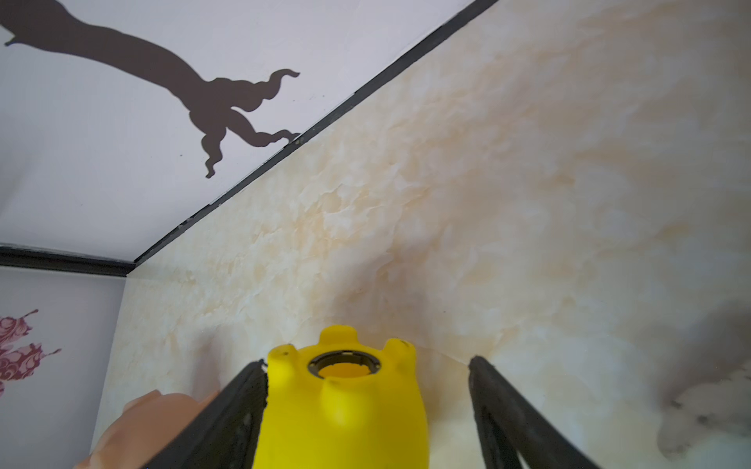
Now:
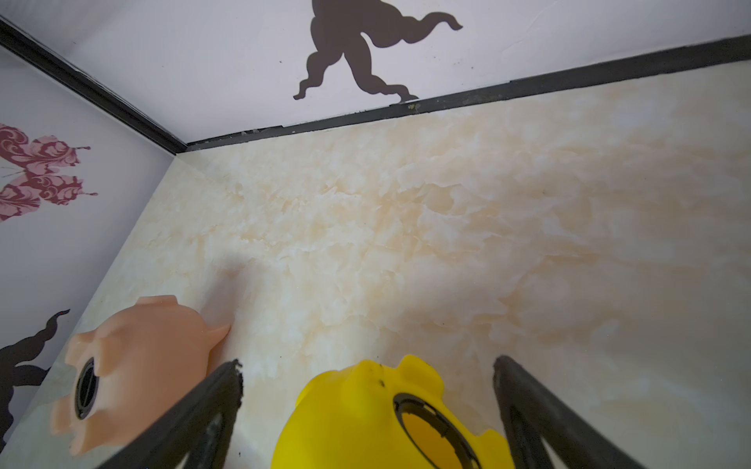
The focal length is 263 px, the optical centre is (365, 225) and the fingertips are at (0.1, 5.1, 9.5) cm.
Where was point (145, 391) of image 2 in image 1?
out of view
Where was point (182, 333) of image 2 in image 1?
[173, 414]
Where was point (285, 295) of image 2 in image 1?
[252, 339]
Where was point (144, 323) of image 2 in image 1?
[134, 423]
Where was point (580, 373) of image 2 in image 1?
[442, 270]
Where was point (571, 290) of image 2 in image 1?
[423, 220]
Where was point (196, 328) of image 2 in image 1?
[186, 406]
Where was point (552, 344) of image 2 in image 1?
[423, 262]
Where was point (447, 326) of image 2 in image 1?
[363, 290]
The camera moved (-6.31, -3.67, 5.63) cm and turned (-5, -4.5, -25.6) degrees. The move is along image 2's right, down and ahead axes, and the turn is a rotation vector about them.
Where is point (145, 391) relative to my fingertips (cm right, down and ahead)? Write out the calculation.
In image 1: out of view, so can't triangulate
Depth by eye ≈ 22.3 cm
Right of the camera ≈ -18.7 cm
Down from the camera ≈ 13.1 cm
Offset = (right, down, depth) − fingertips = (-18.7, 13.1, 22.3) − (0.1, 5.1, 9.5) = (-18.8, 8.0, 12.8) cm
Between the fingers? no
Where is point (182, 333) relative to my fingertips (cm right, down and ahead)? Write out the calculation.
In image 1: (173, 414)
Lens distortion: small, but non-square pixels can throw off triangulation
Depth by eye ≈ 25.2 cm
Right of the camera ≈ -17.5 cm
Down from the camera ≈ 9.7 cm
Offset = (right, down, depth) − fingertips = (-17.5, 9.7, 25.2) − (0.1, 5.1, 9.5) = (-17.6, 4.6, 15.7) cm
Between the fingers? no
